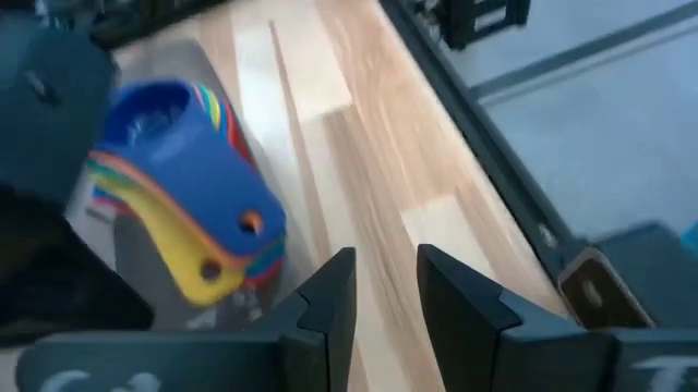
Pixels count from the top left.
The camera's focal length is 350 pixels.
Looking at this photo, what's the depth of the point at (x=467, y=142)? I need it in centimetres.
21.8
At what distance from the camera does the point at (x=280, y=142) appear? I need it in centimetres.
26.1
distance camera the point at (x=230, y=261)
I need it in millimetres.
147
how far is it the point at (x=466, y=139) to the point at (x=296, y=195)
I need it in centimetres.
11.3
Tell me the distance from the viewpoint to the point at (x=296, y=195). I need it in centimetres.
23.1
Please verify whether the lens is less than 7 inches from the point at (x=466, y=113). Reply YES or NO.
NO.
